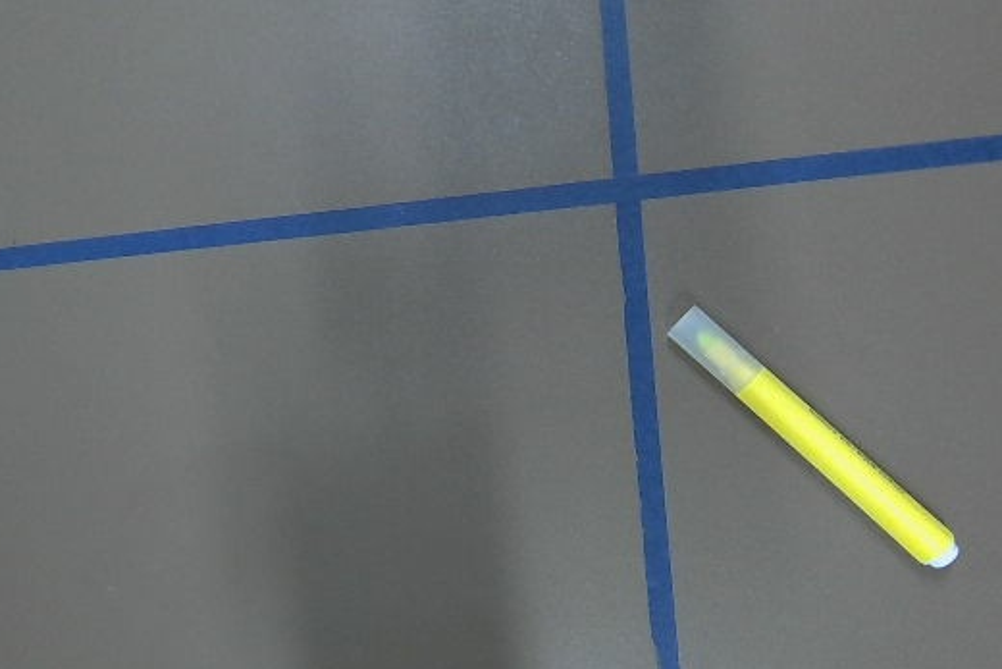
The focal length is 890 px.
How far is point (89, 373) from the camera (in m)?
0.391
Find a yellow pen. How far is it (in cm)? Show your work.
Pixel: (883, 500)
Edge pixels: (681, 320), (951, 561)
Size in pixels = √((951 − 681)² + (561 − 320)²) = 362 px
Actual size ≈ 13.3 cm
Distance = focal length × actual size ÷ size in pixels = 890 × 13.3 ÷ 362 = 32.7 cm
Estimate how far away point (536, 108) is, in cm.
36.5
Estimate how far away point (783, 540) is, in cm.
34.8
